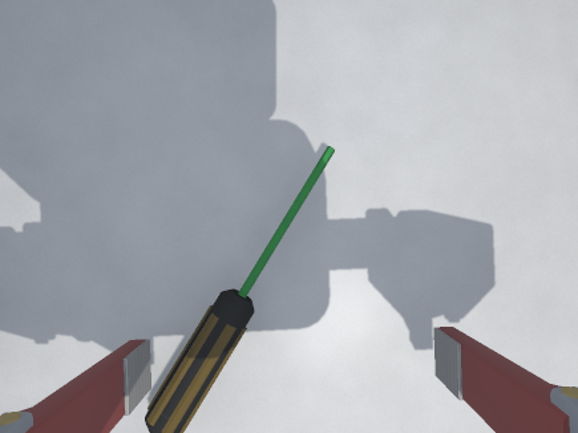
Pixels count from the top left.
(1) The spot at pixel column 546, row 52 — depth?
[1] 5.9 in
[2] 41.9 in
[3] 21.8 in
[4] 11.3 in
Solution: 1
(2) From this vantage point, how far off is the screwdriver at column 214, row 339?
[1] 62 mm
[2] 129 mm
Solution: 2
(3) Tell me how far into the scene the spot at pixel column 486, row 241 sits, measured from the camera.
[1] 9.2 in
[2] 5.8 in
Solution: 2
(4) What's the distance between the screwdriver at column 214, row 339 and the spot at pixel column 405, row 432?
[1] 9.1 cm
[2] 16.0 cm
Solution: 1
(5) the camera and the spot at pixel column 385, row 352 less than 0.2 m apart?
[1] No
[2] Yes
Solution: 2
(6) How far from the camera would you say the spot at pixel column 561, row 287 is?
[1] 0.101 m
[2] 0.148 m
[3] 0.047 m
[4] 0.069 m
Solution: 2
